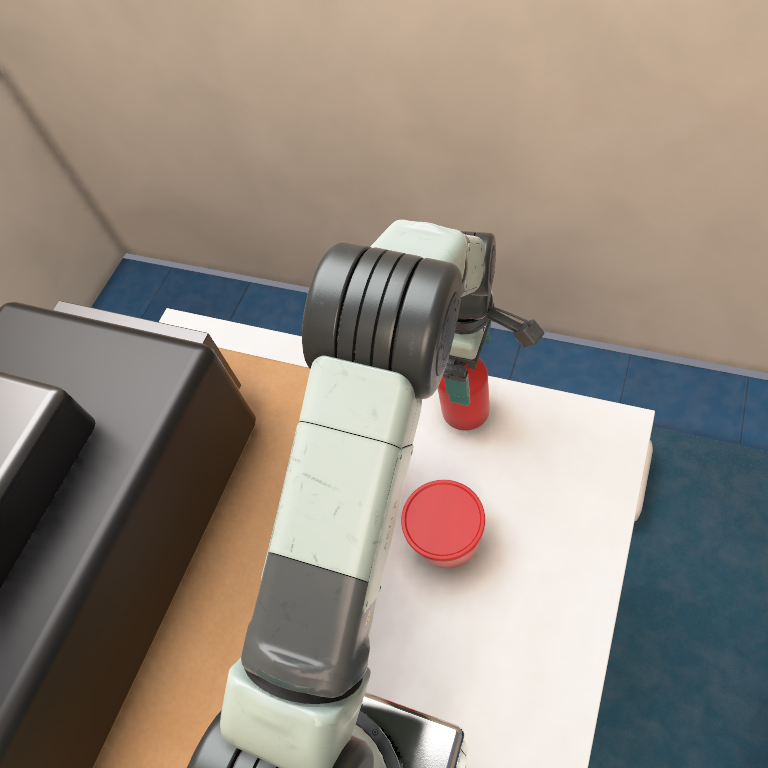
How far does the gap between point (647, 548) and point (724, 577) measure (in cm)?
17.2

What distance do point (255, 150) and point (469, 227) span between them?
1.888 feet

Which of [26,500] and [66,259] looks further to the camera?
[66,259]

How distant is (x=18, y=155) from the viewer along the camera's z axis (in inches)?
78.86

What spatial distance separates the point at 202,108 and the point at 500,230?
0.79 metres

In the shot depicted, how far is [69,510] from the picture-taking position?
702mm

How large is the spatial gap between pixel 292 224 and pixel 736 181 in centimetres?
113.7

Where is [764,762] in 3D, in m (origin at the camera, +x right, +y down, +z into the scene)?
(0.763, 0.759, 1.446)

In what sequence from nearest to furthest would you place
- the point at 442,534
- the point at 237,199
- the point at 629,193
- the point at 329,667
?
1. the point at 329,667
2. the point at 442,534
3. the point at 629,193
4. the point at 237,199

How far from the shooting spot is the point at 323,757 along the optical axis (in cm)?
48.8

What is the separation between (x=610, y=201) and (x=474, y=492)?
0.84m

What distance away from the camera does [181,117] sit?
5.950 ft

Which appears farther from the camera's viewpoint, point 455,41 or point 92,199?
point 92,199

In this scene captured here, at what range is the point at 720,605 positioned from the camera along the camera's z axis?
1.61 m

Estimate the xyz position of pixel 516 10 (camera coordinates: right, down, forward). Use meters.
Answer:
(0.235, -0.662, 1.279)

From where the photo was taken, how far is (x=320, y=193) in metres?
1.88

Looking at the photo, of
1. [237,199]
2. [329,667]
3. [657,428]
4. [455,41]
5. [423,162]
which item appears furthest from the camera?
[237,199]

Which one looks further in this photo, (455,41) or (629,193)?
(629,193)

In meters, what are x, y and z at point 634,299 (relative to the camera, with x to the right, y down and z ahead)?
(0.635, -0.214, 1.827)

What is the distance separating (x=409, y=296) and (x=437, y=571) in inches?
25.14

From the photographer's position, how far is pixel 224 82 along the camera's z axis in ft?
5.45

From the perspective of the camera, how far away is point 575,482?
3.461 ft

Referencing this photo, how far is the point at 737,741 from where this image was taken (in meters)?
1.47
